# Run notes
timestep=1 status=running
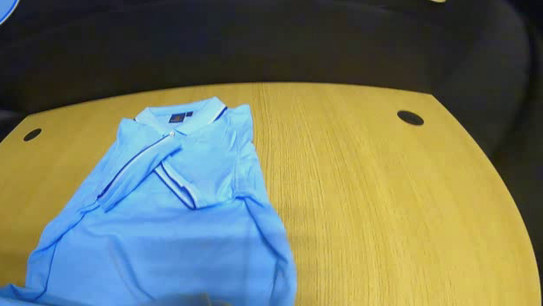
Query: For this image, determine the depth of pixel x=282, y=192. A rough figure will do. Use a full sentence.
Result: The distance from the camera to pixel x=282, y=192 is 33 cm.
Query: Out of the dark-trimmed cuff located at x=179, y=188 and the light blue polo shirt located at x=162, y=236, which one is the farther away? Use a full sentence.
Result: Of the dark-trimmed cuff located at x=179, y=188 and the light blue polo shirt located at x=162, y=236, the one farther from the camera is the dark-trimmed cuff.
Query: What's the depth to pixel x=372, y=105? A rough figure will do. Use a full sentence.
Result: Measured from the camera, pixel x=372, y=105 is 54 cm away.
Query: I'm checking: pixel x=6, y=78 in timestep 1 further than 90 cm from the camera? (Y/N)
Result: N
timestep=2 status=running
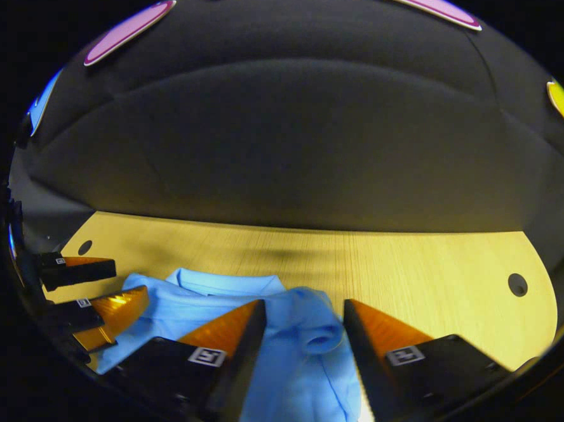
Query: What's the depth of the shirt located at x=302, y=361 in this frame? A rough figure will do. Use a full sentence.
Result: The shirt located at x=302, y=361 lies at roughly 13 cm from the camera.
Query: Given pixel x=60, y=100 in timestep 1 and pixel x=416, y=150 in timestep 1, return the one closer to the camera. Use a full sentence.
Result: Between pixel x=60, y=100 in timestep 1 and pixel x=416, y=150 in timestep 1, the one closer to the camera is pixel x=416, y=150 in timestep 1.
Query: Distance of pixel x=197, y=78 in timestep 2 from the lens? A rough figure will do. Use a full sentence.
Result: The estimated depth of pixel x=197, y=78 in timestep 2 from the camera is 11 cm.
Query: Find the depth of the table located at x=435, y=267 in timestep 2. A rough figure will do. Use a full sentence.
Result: Along the camera's viewing axis, the table located at x=435, y=267 in timestep 2 is 21 cm out.
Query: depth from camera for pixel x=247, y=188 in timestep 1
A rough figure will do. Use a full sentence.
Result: Seen from the camera, pixel x=247, y=188 in timestep 1 lies at a depth of 32 cm.
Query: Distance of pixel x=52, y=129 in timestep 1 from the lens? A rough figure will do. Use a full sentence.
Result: The depth of pixel x=52, y=129 in timestep 1 is 50 cm.
